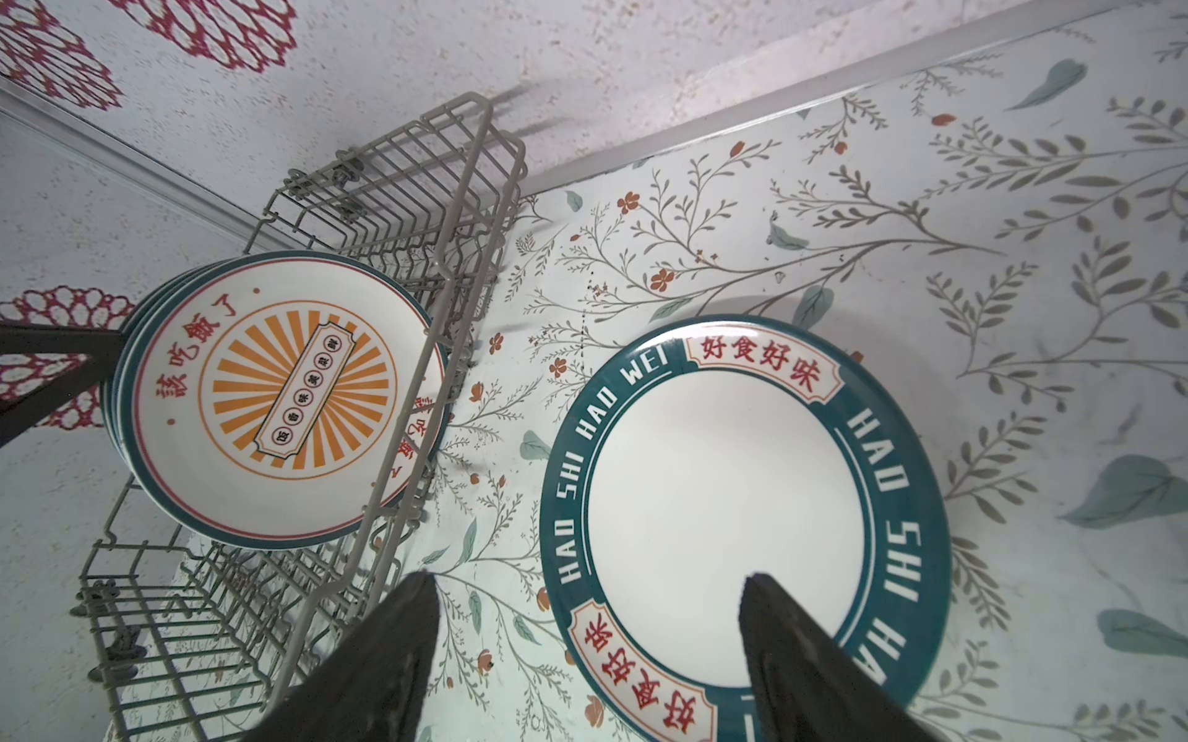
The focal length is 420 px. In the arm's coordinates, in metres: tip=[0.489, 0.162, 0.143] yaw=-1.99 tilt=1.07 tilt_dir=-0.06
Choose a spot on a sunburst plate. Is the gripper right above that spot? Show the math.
Sunburst plate: pixel (289, 397)
Where the gripper would land: (736, 597)
Error right in the image ≈ -0.243 m
Error up in the image ≈ 0.112 m
Image right, in the arm's axes = (cos(yaw), sin(yaw)) = (cos(-1.99), sin(-1.99)) = (-0.407, -0.913)
Image up, in the arm's axes = (-sin(yaw), cos(yaw)) = (0.913, -0.407)
Move = error right * image right + error up * image up = -0.243 * (-0.407, -0.913) + 0.112 * (0.913, -0.407) = (0.201, 0.176) m
Target = tip + move = (0.489, 0.162) + (0.201, 0.176) = (0.690, 0.338) m
Length of the move = sqrt(0.201^2 + 0.176^2) = 0.267 m
Lined up (within 0.02 m)? 0.267 >= 0.02, so no
